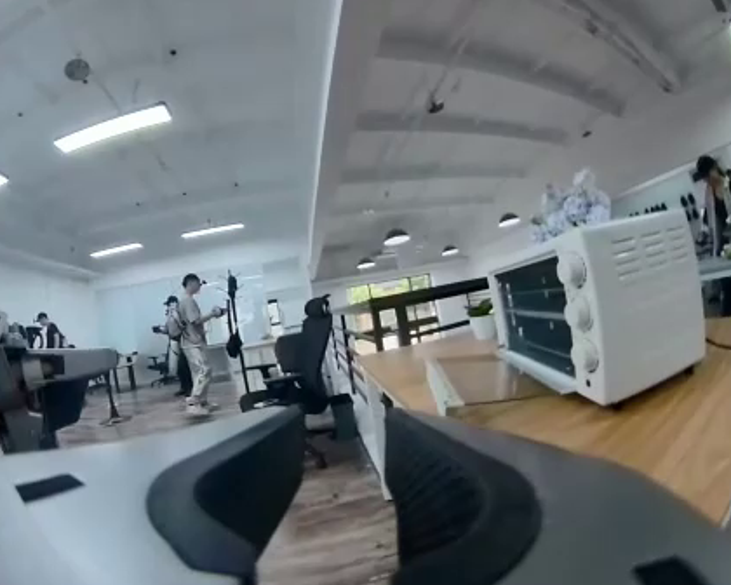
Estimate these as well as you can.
### Is the separation between the point at (x=455, y=73) and the camera under 7 feet?
1: Yes
2: No
2

### Work out whether the point at (x=378, y=490) or the point at (x=301, y=293) is the more distant one.
1: the point at (x=378, y=490)
2: the point at (x=301, y=293)
2

### Camera-to-point at (x=361, y=481) range?
1: 14.6 feet
2: 4.3 feet
3: 26.7 feet
4: 8.0 feet
2

